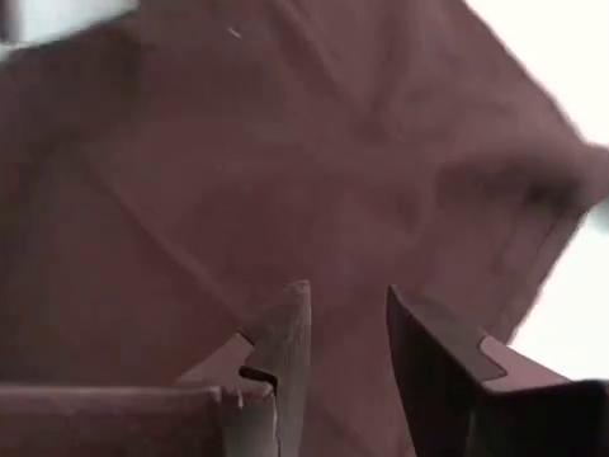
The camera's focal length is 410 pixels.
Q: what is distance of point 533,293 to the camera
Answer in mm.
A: ~210mm
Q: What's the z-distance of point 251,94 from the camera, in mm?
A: ~197mm
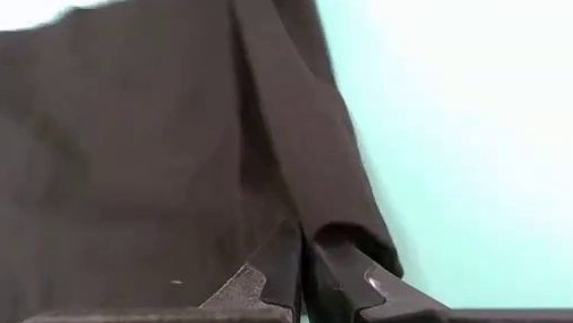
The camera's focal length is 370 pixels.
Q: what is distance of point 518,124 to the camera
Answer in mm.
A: ~199mm
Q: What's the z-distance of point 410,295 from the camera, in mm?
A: ~64mm
